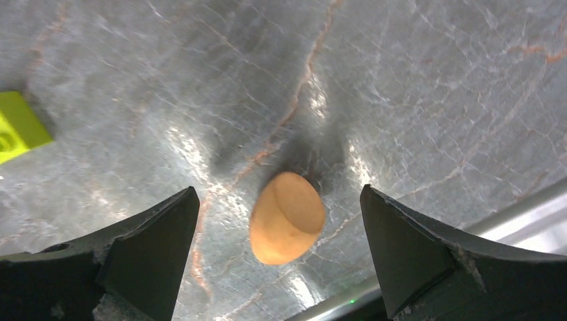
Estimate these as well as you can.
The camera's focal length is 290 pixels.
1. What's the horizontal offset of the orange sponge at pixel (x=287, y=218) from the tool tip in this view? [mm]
Right: 4 millimeters
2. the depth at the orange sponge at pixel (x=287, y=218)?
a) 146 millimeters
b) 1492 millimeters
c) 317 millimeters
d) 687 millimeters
a
